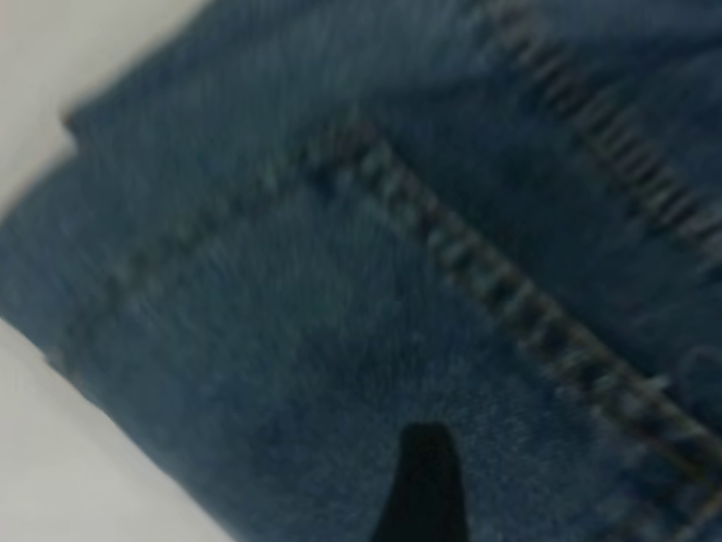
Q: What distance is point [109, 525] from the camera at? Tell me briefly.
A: Relative to the camera, point [109, 525] sits at a depth of 0.223 meters.
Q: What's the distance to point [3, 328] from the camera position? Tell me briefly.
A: Looking through the camera, point [3, 328] is about 0.230 meters away.
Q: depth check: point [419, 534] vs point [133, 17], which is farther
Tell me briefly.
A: Comparing point [419, 534] with point [133, 17], the object at greater depth is point [133, 17].
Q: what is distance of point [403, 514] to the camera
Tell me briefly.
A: The range from the camera to point [403, 514] is 0.098 meters.
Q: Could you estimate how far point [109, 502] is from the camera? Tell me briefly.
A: The range from the camera to point [109, 502] is 0.224 meters.
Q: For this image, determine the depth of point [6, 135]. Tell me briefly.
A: The camera sees point [6, 135] at a depth of 0.236 meters.
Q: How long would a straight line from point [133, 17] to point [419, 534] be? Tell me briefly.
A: As the crow flies, point [133, 17] to point [419, 534] is 0.186 meters.
